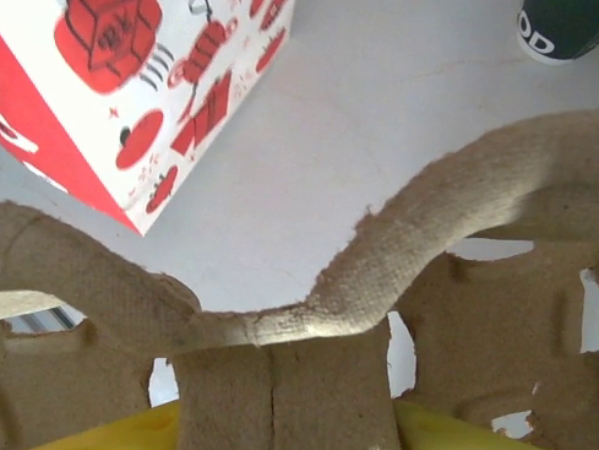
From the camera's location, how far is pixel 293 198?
15.17 inches

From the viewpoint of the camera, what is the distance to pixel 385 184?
0.381m

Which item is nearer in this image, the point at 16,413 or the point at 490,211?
the point at 490,211

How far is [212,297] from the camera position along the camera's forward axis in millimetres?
372

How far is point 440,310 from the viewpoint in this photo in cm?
9.6

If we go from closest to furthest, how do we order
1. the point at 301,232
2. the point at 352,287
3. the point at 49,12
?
1. the point at 352,287
2. the point at 49,12
3. the point at 301,232

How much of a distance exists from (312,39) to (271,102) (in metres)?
0.066

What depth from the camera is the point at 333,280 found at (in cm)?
6.7

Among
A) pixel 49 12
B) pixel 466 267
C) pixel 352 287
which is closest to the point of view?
pixel 352 287

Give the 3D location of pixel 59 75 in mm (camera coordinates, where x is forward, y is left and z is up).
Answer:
(174, 87, 54)

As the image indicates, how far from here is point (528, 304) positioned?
0.324ft

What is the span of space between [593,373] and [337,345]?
7.0 centimetres

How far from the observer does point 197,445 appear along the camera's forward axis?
0.215ft

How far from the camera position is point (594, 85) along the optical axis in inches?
15.11

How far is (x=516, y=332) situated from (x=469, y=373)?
0.013 m

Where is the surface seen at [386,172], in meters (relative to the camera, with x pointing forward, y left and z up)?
(0.383, -0.068, 0.041)

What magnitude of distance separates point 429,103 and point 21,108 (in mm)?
299

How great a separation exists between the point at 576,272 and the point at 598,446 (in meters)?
0.038

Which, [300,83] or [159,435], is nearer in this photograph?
[159,435]

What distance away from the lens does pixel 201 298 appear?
1.223ft

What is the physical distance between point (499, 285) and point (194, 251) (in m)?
0.312

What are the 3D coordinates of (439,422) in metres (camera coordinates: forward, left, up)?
(0.079, -0.023, -0.033)

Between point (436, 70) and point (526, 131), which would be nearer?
point (526, 131)
